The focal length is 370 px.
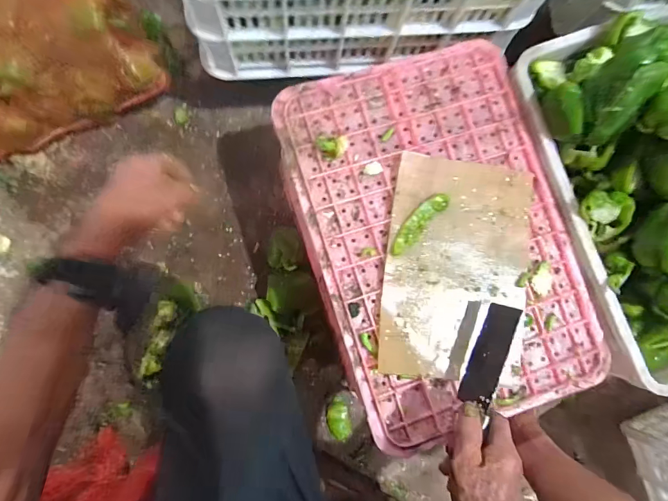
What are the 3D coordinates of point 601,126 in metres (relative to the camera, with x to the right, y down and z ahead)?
(0.333, -0.155, 0.457)

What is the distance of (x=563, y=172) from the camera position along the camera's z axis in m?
0.497

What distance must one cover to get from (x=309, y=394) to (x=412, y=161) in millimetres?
488

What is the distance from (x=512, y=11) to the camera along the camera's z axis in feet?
1.708

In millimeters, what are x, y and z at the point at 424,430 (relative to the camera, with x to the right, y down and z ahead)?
(117, 233, 478)

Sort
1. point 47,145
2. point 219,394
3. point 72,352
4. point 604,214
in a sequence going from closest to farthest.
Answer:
1. point 219,394
2. point 72,352
3. point 604,214
4. point 47,145

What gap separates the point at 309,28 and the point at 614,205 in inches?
18.64

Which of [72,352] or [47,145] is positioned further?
[47,145]

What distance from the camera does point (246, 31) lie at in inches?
20.01

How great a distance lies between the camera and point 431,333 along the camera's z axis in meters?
0.483

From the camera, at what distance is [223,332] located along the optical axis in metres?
0.297

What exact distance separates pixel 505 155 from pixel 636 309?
0.272 m

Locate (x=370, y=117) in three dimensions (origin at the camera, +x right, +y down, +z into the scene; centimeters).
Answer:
(5.2, -18.6, 51.3)

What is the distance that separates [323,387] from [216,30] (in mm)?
632

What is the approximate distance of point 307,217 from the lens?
0.492 metres

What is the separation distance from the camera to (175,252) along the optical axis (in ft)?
2.401

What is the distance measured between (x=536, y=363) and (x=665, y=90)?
0.371 m

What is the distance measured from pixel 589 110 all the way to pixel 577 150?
0.063 m

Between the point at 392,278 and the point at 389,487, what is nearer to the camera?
the point at 392,278

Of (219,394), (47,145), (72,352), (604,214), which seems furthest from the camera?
(47,145)

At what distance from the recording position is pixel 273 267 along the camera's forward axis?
69.7 cm

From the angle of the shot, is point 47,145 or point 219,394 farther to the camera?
point 47,145

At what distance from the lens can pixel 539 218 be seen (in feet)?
1.693
